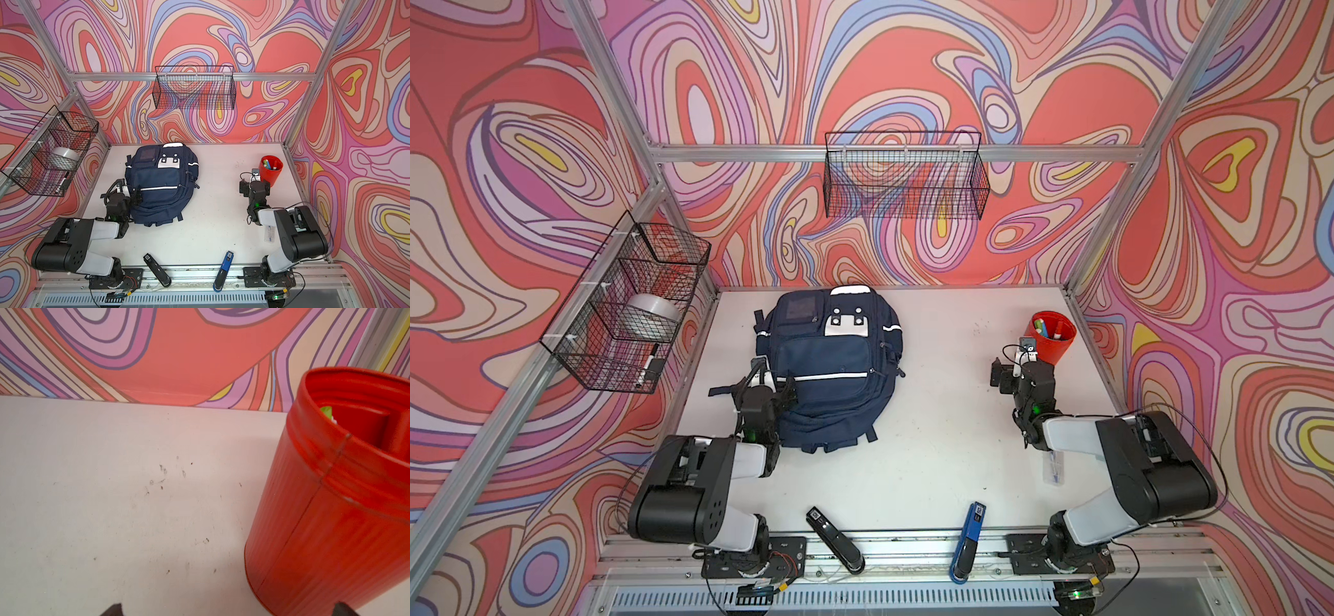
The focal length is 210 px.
I need to move sideways to line up with the red cup @ (365, 516), and the move is 5.7 centimeters to the right.
The fingertips would draw even with the red cup @ (365, 516) after a forward move of 1.1 centimeters.
In the tool frame, the up-or-down offset from the tool line to the red cup @ (365, 516) is 4.0 centimeters up.
